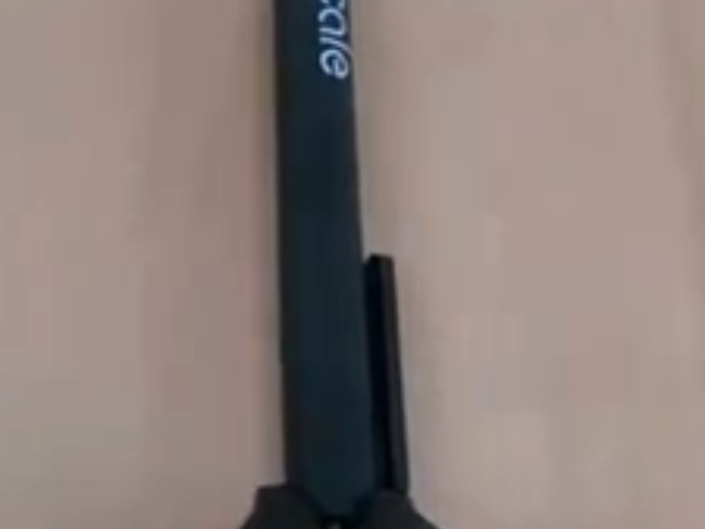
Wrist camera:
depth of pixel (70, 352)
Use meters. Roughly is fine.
About 0.12 meters from the camera.
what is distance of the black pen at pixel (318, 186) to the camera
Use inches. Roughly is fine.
5 inches.
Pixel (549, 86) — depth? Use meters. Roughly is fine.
Somewhere near 0.14 meters.
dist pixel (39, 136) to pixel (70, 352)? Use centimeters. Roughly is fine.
Around 3 centimeters, point to point.
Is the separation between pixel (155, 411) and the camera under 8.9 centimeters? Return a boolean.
false
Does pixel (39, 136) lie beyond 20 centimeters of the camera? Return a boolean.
false
